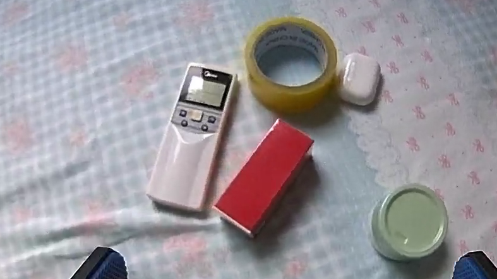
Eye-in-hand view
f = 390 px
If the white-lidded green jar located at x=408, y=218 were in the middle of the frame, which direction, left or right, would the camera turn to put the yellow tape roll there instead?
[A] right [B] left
[B] left
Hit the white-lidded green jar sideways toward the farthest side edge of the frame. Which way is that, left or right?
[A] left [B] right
[A] left
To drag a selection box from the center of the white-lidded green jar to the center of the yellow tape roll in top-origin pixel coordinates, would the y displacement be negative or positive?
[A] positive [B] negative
[B] negative
